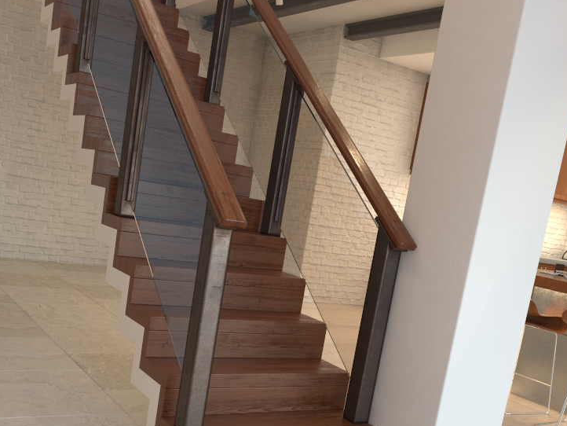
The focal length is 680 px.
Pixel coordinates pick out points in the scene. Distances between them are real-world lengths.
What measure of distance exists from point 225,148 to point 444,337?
2171mm

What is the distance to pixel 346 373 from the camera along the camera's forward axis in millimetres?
3337

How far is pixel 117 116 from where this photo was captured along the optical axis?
3.75 metres

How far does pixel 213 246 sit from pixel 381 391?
1142 mm

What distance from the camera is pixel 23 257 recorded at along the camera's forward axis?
7.53m

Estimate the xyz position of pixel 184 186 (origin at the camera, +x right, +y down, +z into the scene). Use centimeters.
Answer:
(-42, -11, 296)

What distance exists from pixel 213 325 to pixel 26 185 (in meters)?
5.47

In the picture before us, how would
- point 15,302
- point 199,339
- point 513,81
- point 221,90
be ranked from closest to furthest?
point 199,339 → point 513,81 → point 221,90 → point 15,302

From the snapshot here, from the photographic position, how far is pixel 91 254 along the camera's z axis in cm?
794

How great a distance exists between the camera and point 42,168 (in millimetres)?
7559

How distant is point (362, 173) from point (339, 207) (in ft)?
0.80

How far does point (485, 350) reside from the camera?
2.96 m

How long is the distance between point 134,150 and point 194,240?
2.78 ft

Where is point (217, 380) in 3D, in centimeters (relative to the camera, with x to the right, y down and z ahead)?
(-29, 73, 294)

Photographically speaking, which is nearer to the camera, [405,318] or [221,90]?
[405,318]

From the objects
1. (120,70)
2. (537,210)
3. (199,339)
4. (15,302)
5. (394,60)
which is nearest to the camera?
(199,339)

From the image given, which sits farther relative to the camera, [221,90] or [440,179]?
[221,90]

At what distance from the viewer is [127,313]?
3.23 meters

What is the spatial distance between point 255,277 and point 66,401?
3.72 ft

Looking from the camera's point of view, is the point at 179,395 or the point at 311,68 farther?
the point at 311,68

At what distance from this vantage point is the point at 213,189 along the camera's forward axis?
105 inches

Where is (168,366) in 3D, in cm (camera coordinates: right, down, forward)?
(-50, 67, 292)

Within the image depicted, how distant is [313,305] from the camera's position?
7.70 meters
